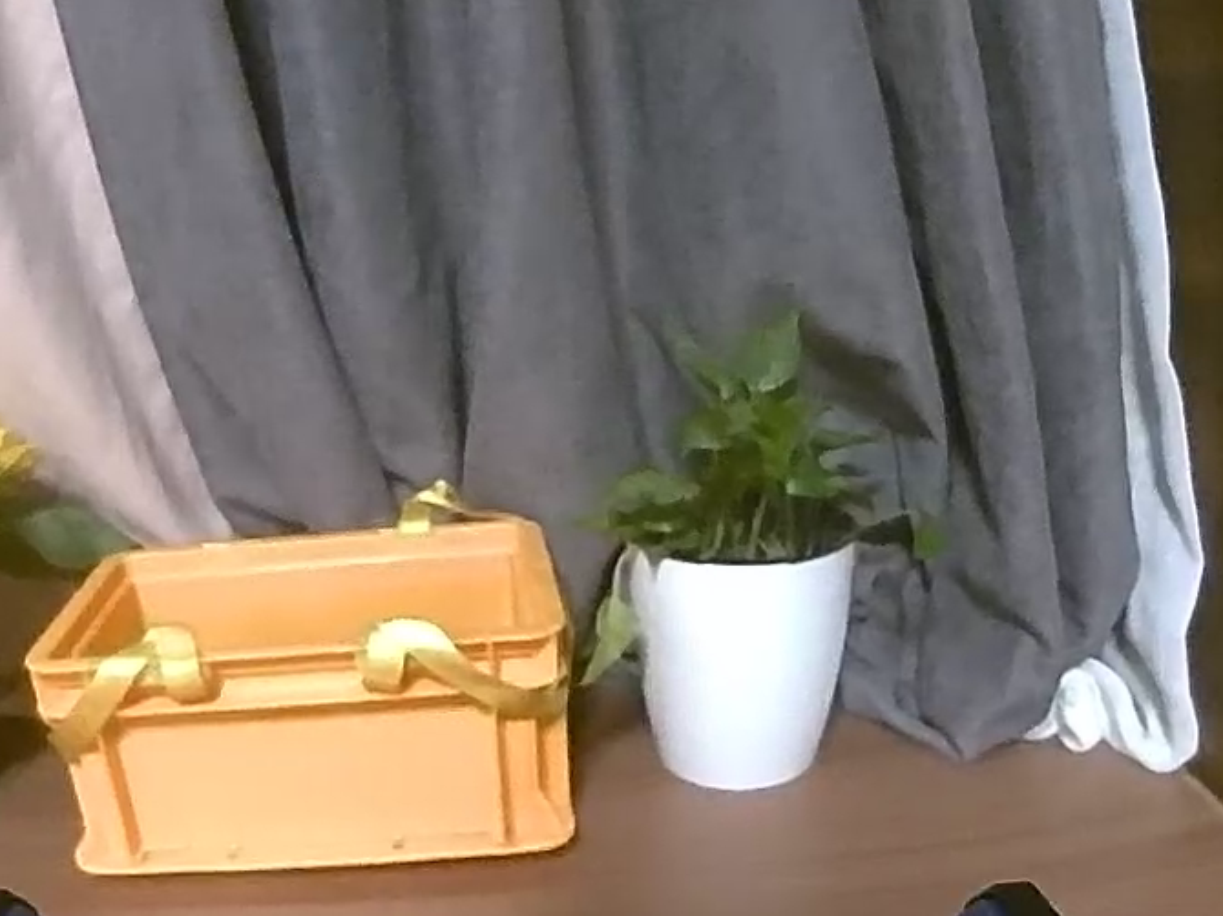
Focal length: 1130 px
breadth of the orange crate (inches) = 11.1
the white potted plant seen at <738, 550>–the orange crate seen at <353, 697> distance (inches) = 9.5
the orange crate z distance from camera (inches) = 22.9
